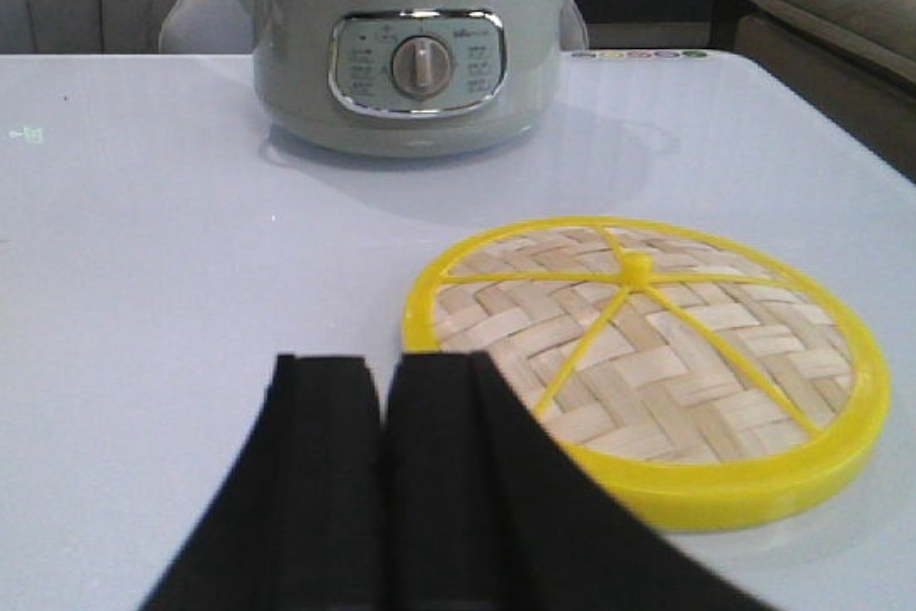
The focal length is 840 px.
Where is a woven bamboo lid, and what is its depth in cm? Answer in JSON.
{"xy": [652, 353], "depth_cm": 36.2}
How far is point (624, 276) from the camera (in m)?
0.399
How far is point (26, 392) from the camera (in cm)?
39.5
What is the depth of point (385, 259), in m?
0.503
